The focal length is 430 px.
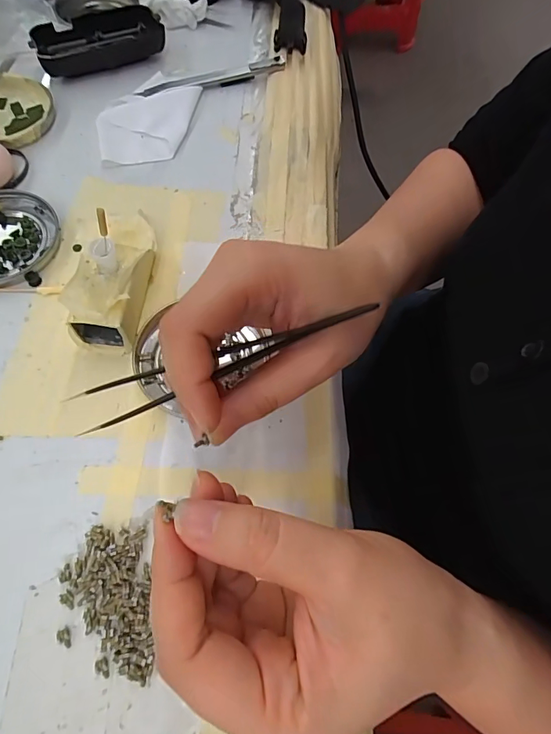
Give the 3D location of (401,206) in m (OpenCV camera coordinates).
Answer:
(0.086, -0.112, 0.296)

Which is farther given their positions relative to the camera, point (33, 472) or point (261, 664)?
point (33, 472)

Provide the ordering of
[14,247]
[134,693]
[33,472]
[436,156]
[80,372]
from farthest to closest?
[436,156], [14,247], [80,372], [33,472], [134,693]

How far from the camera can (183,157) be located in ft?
1.079

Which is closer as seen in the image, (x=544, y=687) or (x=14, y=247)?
(x=544, y=687)

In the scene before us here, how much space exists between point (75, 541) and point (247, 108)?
13.94 inches

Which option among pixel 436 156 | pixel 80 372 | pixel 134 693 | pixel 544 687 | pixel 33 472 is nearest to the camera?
pixel 544 687

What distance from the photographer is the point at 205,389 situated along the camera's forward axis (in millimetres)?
157

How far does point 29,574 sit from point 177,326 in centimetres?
15.5

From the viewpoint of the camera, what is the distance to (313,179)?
0.333m

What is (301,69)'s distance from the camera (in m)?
0.375

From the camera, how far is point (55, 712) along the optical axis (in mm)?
189

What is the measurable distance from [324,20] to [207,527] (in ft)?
1.615

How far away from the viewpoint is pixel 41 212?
0.297 metres

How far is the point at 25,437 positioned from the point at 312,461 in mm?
161

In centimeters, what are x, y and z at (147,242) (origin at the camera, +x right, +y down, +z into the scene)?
(-7.8, -7.6, 25.2)

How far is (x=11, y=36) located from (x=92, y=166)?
191mm

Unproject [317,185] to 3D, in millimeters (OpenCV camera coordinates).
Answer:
(32, -142, 330)

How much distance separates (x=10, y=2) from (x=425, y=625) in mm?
582

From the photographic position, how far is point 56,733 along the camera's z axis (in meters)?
0.185

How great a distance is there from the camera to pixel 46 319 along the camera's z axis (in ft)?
0.862

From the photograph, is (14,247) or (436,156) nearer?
(14,247)

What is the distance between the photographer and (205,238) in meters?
0.300
